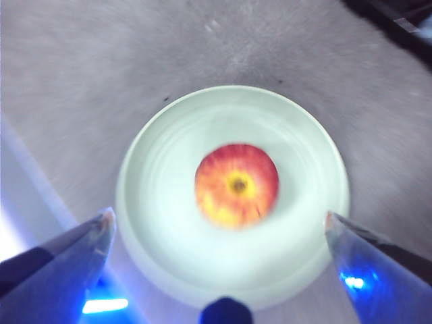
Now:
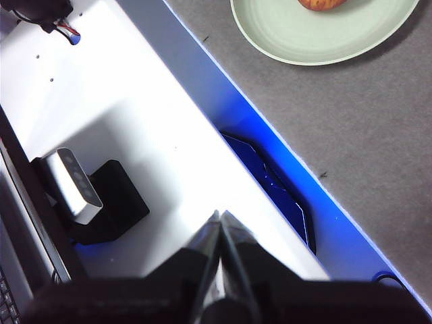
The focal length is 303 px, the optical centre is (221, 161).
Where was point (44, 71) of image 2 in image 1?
out of view
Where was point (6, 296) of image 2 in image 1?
out of view
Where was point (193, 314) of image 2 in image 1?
on the gripper
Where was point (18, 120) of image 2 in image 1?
out of view
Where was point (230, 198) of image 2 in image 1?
out of view
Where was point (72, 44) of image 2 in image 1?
out of view
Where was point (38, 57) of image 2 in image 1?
out of view
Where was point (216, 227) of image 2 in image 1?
on the gripper
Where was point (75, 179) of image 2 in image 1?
out of view
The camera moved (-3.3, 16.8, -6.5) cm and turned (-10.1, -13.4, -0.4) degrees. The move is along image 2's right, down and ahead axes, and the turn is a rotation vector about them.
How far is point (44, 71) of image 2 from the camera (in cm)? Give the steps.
Match in image 1: out of view, so can't triangulate
Estimated depth ≈ 44.8 cm
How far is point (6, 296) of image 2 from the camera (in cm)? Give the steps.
Match in image 1: out of view, so can't triangulate
Estimated depth ≈ 37.8 cm
